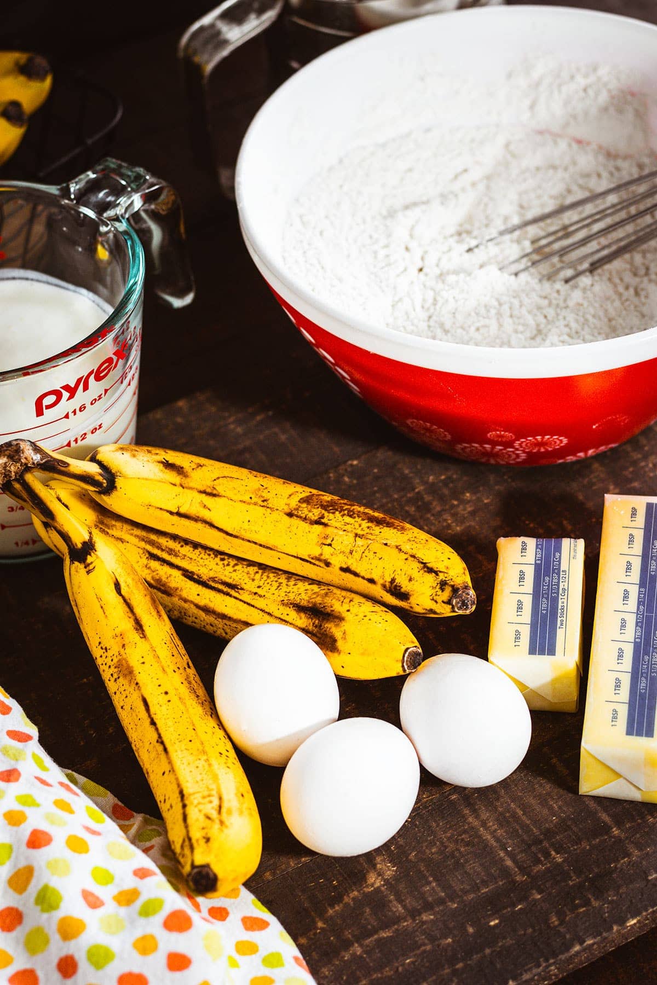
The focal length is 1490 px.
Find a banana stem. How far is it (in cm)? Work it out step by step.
Pixel: (49, 510)
Opposite edges: (15, 479), (88, 546)
Size in the image = √((88 - 15)² + (546 - 479)²) = 99 px
Actual size ≈ 3.7 cm
Distance from the camera = focal length · actual size / size in the image = 1490 · 3.7 / 99 = 55.7 cm
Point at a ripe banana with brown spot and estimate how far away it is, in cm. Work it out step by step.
Pixel: (276, 525)
Opposite edges: (28, 442), (473, 592)
Size in the image = √((473 - 28)² + (592 - 442)²) = 470 px
Actual size ≈ 18.3 cm
Distance from the camera = focal length · actual size / size in the image = 1490 · 18.3 / 470 = 58.0 cm
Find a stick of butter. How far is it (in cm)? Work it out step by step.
Pixel: (540, 618)
Opposite edges: (536, 537), (544, 710)
Size in the image = √((544 - 536)² + (710 - 537)²) = 173 px
Actual size ≈ 6.5 cm
Distance from the camera = focal length · actual size / size in the image = 1490 · 6.5 / 173 = 56.0 cm
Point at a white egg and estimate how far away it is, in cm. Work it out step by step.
Pixel: (274, 691)
Opposite edges: (273, 623), (275, 765)
Size in the image = √((275 - 273)² + (765 - 623)²) = 142 px
Actual size ≈ 5.1 cm
Distance from the camera = focal length · actual size / size in the image = 1490 · 5.1 / 142 = 53.5 cm
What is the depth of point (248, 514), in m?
0.580
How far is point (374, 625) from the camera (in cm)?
54.8
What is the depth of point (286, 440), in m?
0.669
